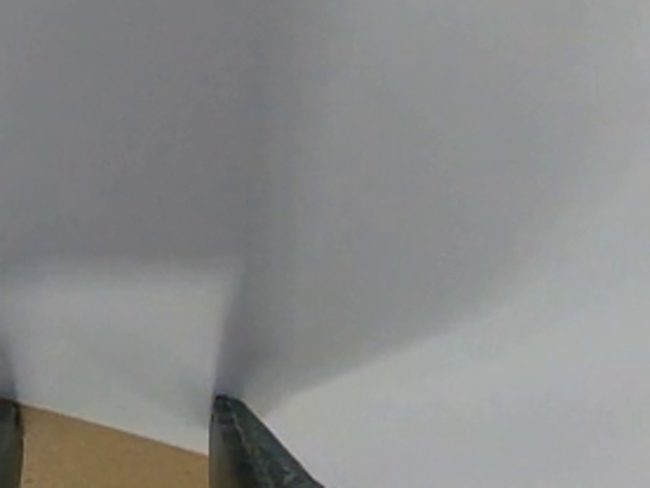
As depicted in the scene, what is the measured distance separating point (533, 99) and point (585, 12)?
0.038 ft

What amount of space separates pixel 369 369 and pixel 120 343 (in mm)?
37

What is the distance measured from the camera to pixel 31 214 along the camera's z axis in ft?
0.396

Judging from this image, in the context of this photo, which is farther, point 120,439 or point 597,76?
point 120,439

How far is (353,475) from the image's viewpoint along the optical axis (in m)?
0.167

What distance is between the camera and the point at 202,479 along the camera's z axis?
16.5 cm

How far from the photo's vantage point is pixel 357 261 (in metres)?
0.137

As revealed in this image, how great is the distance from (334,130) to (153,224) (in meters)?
0.025

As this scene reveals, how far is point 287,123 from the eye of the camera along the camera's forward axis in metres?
0.122

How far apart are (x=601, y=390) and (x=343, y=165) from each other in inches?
2.50

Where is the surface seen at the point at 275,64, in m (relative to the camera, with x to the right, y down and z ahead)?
(-0.006, -0.020, 0.116)

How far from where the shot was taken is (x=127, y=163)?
0.120 meters

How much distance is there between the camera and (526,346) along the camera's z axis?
0.507 feet

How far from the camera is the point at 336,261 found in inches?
5.38

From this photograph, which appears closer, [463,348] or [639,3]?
[639,3]

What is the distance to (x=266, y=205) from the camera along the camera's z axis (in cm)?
12.9

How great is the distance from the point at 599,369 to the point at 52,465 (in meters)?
0.085

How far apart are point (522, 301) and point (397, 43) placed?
0.047 m

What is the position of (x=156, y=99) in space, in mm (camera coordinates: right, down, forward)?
(-19, -16, 115)

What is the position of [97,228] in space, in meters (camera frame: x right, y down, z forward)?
(-0.029, -0.002, 0.125)
